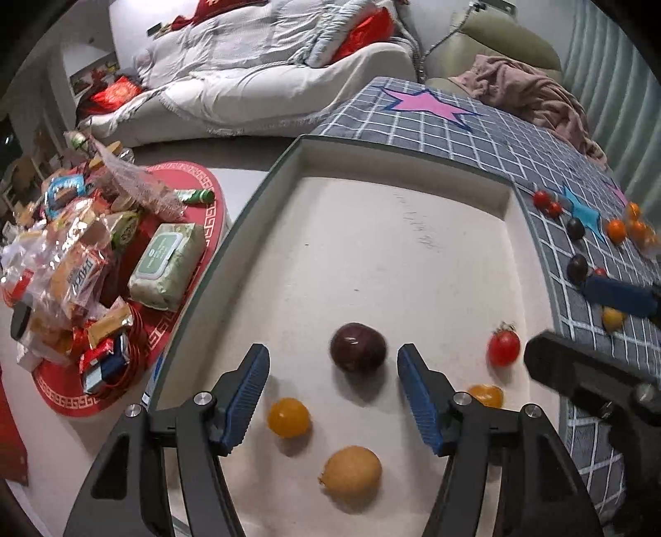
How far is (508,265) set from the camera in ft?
0.556

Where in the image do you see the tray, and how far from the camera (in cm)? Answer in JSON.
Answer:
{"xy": [413, 248], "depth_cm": 17.4}

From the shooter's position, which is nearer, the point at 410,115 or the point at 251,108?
the point at 410,115

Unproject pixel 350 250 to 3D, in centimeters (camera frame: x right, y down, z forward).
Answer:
(1.2, -2.2, 17.3)

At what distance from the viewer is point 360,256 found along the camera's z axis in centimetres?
17.0

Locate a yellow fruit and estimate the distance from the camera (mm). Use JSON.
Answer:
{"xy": [352, 473], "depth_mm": 83}

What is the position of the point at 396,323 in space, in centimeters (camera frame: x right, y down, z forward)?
(3.7, 2.4, 14.4)

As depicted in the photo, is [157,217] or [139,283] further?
[157,217]

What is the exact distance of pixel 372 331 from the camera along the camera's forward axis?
0.118m

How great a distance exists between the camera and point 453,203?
0.204m

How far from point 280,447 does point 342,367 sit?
54mm

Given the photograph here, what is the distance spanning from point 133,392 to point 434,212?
1.485ft

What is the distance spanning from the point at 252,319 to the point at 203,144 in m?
1.618

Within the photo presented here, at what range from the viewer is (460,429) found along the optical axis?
0.200 ft

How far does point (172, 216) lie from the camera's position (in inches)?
17.77

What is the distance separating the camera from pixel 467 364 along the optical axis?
5.11 inches

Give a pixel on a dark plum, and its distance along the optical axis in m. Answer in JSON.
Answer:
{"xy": [357, 348], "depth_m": 0.111}

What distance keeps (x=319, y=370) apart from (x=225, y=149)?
1486 millimetres

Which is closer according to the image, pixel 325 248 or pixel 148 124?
pixel 325 248

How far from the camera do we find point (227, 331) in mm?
140
